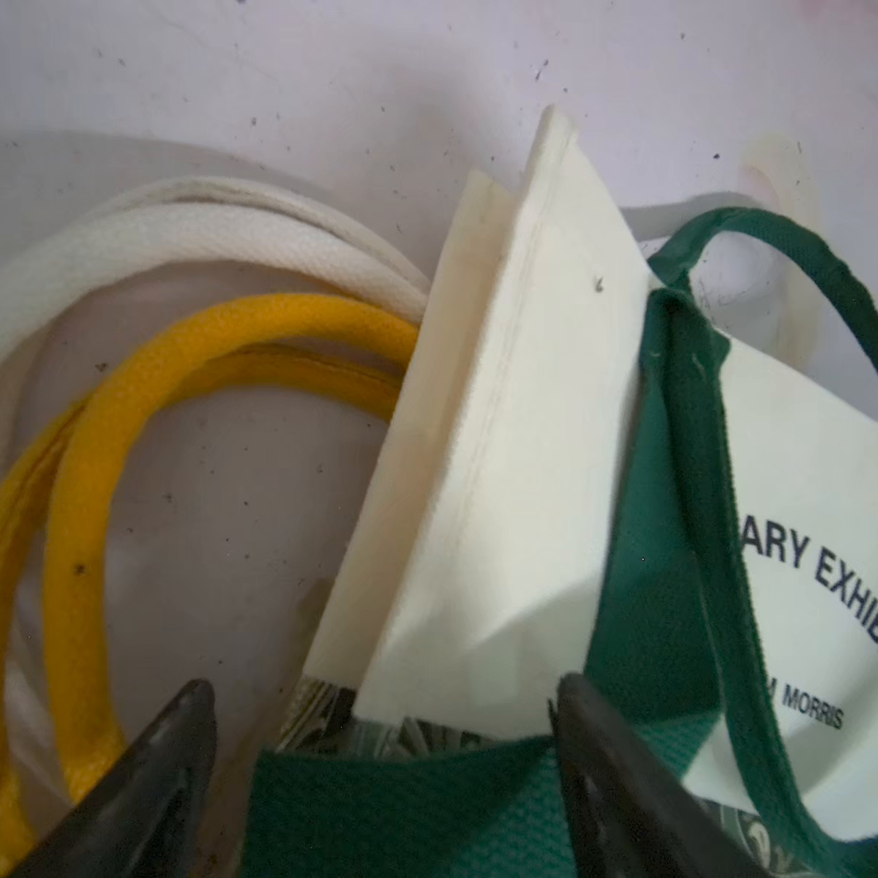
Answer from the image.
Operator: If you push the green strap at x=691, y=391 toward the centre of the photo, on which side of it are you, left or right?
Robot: right
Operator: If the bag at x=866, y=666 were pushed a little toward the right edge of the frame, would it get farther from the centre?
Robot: yes
